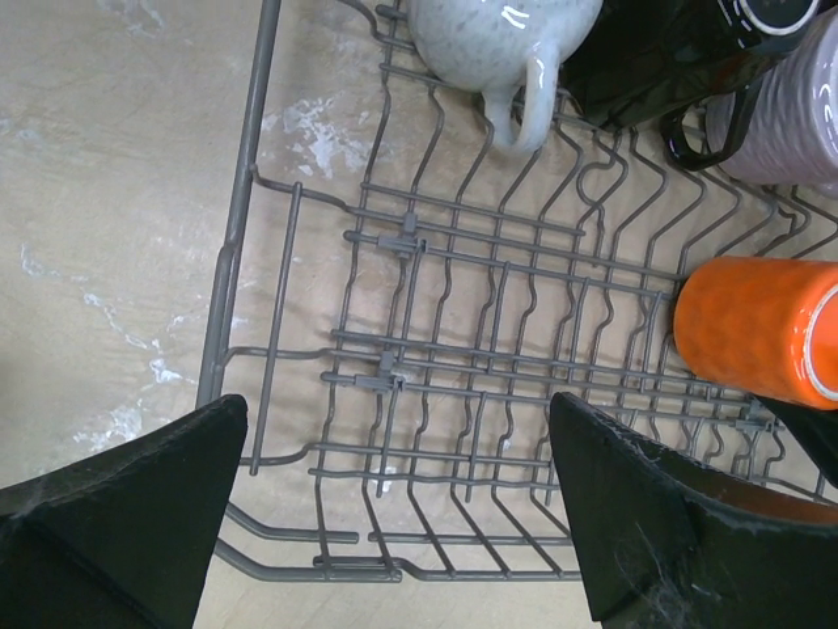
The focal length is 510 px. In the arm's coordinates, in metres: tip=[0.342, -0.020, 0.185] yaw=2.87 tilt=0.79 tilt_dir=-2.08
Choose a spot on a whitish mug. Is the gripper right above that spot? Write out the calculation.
Whitish mug: pixel (504, 39)
Where the gripper would land: (345, 342)
Error right in the image ≈ 0.064 m
Error up in the image ≈ 0.146 m
Image right, in the arm's axes = (cos(yaw), sin(yaw)) = (cos(2.87), sin(2.87)) = (-0.963, 0.268)
Image up, in the arm's axes = (-sin(yaw), cos(yaw)) = (-0.268, -0.963)
Move = error right * image right + error up * image up = 0.064 * (-0.963, 0.268) + 0.146 * (-0.268, -0.963) = (-0.101, -0.123) m
Target = tip + move = (0.342, -0.020) + (-0.101, -0.123) = (0.241, -0.143) m
Length of the move = sqrt((-0.101)^2 + (-0.123)^2) = 0.159 m
Lined up (within 0.02 m)? 0.159 >= 0.02, so no
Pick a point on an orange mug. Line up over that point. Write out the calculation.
Orange mug: pixel (760, 329)
Where the gripper would land: (345, 342)
Error right in the image ≈ 0.228 m
Error up in the image ≈ 0.010 m
Image right, in the arm's axes = (cos(yaw), sin(yaw)) = (cos(2.87), sin(2.87)) = (-0.963, 0.268)
Image up, in the arm's axes = (-sin(yaw), cos(yaw)) = (-0.268, -0.963)
Move = error right * image right + error up * image up = 0.228 * (-0.963, 0.268) + 0.010 * (-0.268, -0.963) = (-0.222, 0.051) m
Target = tip + move = (0.342, -0.020) + (-0.222, 0.051) = (0.120, 0.031) m
Length of the move = sqrt((-0.222)^2 + 0.051^2) = 0.228 m
Lined up already (within 0.02 m)? 0.228 >= 0.02, so no
